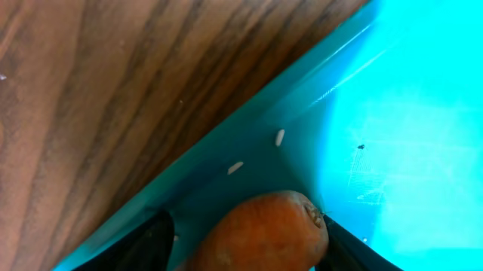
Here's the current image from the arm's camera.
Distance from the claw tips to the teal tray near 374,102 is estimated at 6.5 centimetres.
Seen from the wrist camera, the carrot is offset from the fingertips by 0.9 centimetres right.
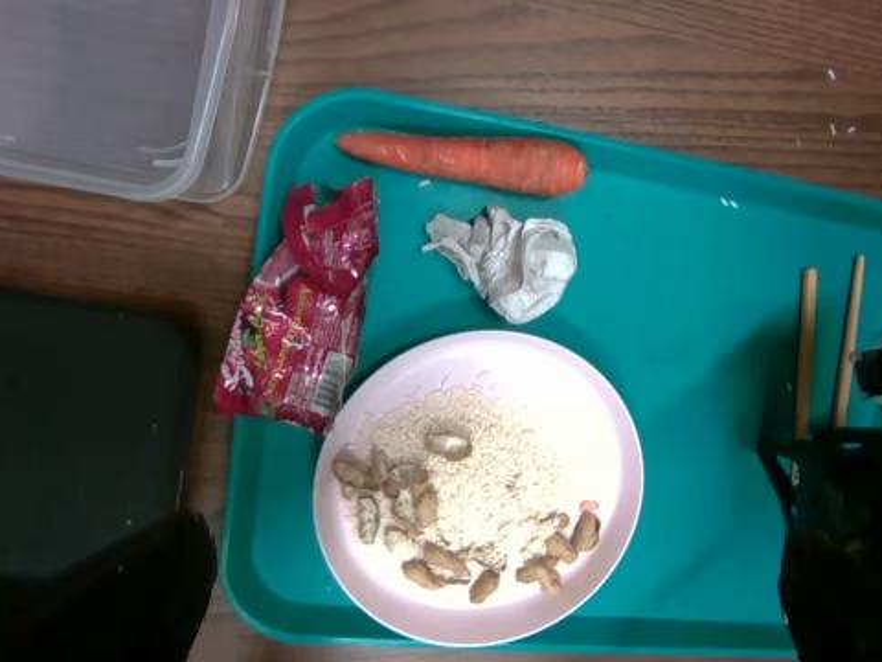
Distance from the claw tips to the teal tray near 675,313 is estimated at 29.0 centimetres.
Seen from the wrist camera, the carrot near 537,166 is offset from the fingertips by 2.0 centimetres right.
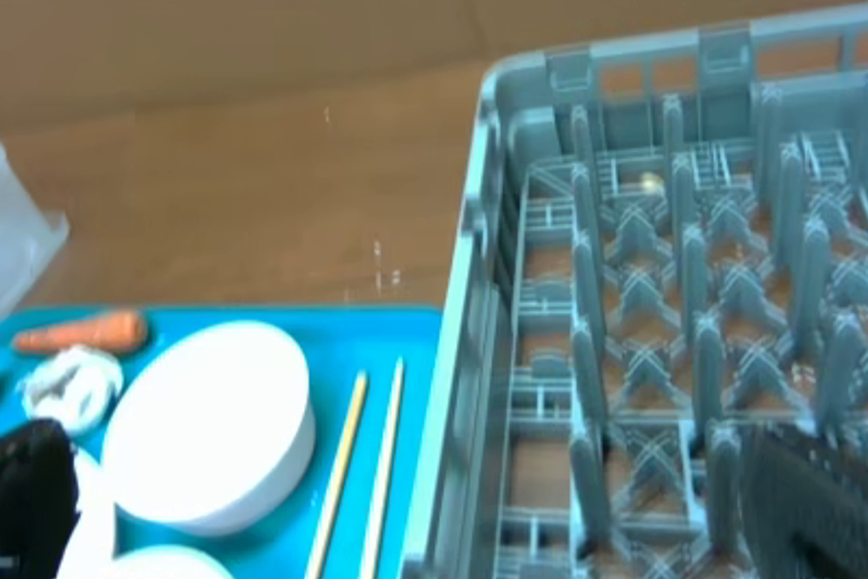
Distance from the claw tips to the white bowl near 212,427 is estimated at 32.1 centimetres.
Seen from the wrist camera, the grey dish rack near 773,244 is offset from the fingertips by 21.2 centimetres right.
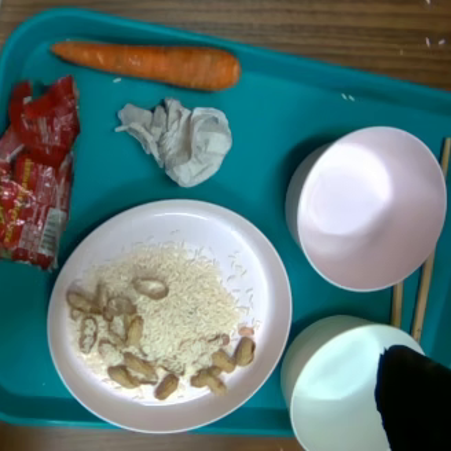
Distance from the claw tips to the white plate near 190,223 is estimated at 24.2 centimetres.
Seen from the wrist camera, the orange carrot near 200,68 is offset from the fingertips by 2.3 centimetres right.
